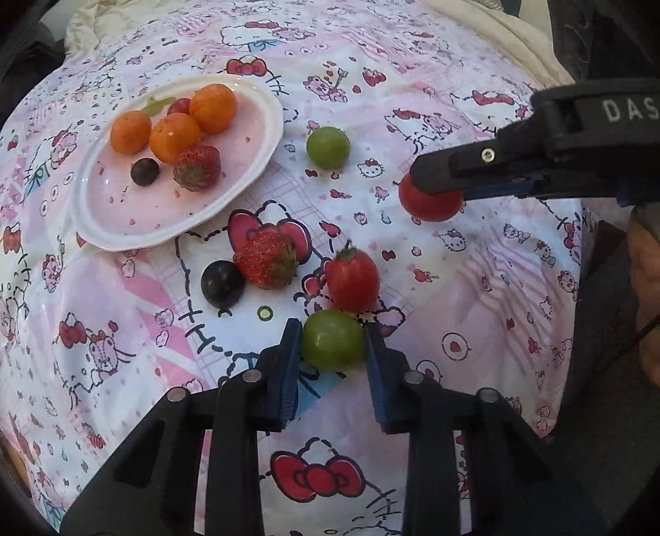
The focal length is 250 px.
[request] Which one is deeper in the image, the green round fruit at column 332, row 342 or the dark grape?
[reply] The dark grape.
[request] The strawberry and the white plate: which one is nearer to the camera?
[reply] The strawberry.
[request] Hey, how wide's the red fruit at column 353, row 280?
[reply] 0.026 m.
